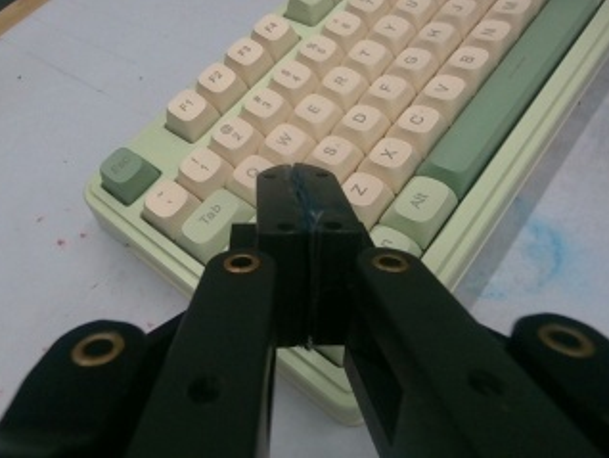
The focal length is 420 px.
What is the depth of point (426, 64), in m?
0.168
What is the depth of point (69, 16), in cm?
33.0
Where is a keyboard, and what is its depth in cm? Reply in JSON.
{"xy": [408, 92], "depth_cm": 16.5}
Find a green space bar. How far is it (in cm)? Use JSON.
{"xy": [456, 160], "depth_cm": 14.3}
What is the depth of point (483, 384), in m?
0.054
